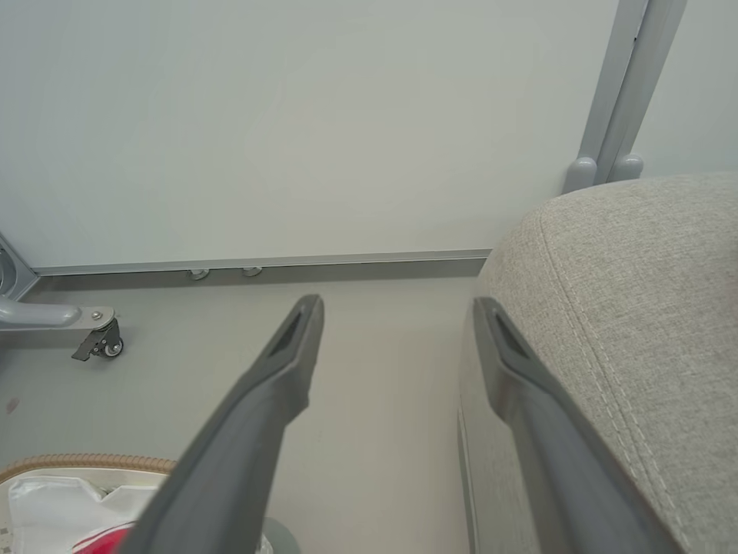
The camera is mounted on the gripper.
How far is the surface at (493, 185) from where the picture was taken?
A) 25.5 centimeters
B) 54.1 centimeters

B

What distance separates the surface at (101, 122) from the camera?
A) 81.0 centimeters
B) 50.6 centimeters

B

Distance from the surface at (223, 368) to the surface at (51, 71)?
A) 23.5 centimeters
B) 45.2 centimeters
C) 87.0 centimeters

B

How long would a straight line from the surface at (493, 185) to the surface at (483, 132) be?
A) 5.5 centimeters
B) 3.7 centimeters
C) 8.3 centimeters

C

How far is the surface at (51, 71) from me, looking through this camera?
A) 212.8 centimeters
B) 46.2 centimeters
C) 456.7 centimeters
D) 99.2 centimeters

B

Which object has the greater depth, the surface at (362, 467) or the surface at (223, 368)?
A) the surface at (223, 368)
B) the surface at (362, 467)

A

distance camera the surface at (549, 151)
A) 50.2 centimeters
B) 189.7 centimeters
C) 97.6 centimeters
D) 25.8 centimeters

A

